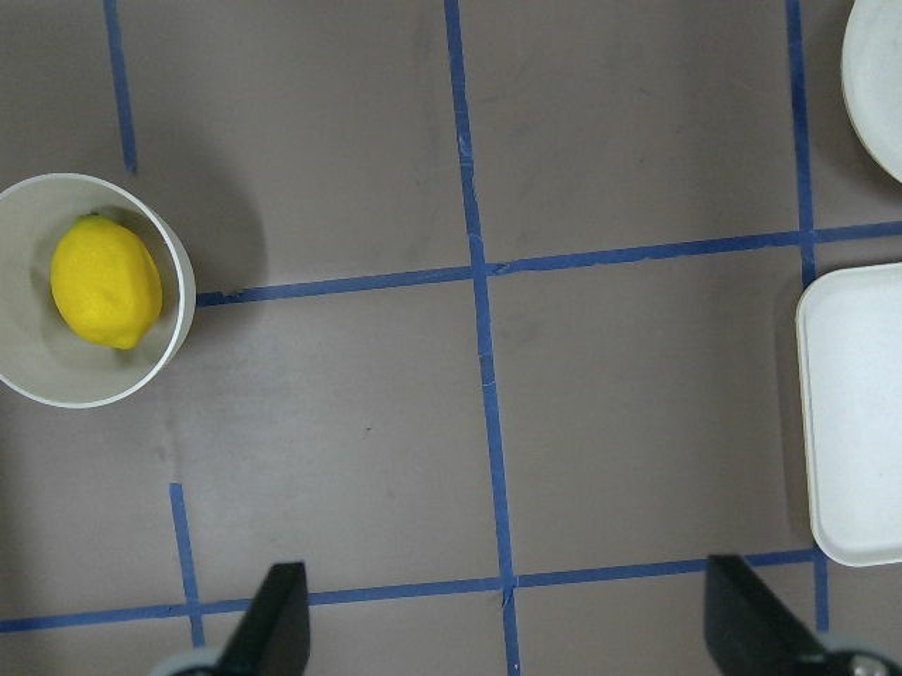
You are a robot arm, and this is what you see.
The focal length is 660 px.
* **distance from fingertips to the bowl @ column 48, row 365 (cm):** 41.9
